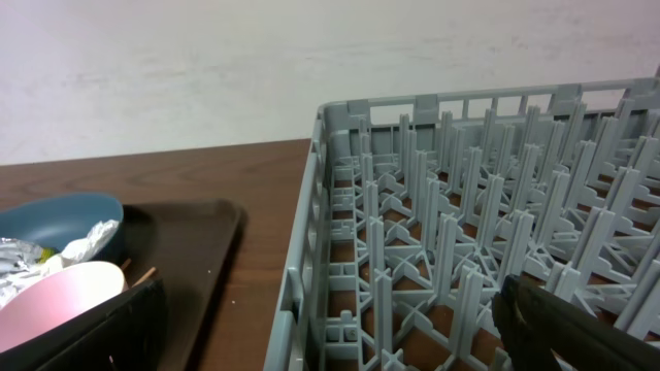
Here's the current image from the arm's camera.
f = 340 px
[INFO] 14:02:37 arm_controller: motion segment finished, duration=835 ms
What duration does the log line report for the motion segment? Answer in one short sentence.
The motion segment took 835 ms.
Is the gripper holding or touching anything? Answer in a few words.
No, it looks empty.
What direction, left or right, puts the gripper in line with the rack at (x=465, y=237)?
Right.
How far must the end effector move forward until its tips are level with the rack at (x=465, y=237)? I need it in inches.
8.2 in.
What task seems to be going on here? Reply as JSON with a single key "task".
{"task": "clearing used dishes from a tray and loading them into a dishwasher rack"}
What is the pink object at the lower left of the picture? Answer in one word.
Bowl
